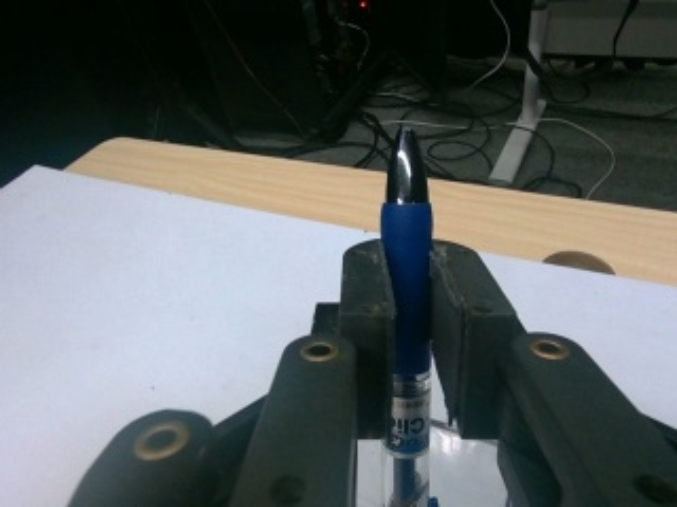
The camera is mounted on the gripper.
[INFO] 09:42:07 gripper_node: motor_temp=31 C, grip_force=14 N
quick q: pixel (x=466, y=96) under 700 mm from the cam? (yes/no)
no
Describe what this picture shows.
A dark robotic gripper holds a blue pen upright over a white sheet on a light wooden table, with tangled cables on the floor behind.
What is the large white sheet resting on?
A light wooden tabletop
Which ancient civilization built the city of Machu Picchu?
The Inca civilization built Machu Picchu.
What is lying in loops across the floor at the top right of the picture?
Tangled cables are lying there.
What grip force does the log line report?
14 N
